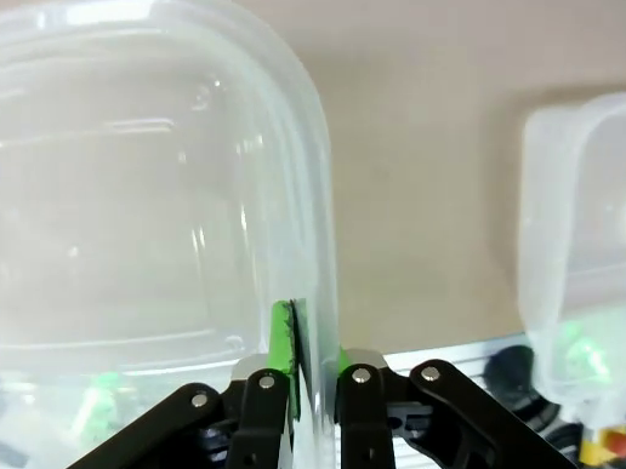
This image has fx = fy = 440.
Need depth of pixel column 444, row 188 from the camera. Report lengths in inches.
around 12.1 in
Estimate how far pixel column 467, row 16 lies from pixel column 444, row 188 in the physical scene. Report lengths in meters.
around 0.123 m
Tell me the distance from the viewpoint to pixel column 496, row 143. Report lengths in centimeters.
around 29.5 cm
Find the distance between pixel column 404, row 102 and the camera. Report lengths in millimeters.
around 284 mm
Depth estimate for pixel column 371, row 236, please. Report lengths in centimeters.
around 32.3 cm
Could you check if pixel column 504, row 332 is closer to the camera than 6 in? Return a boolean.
false
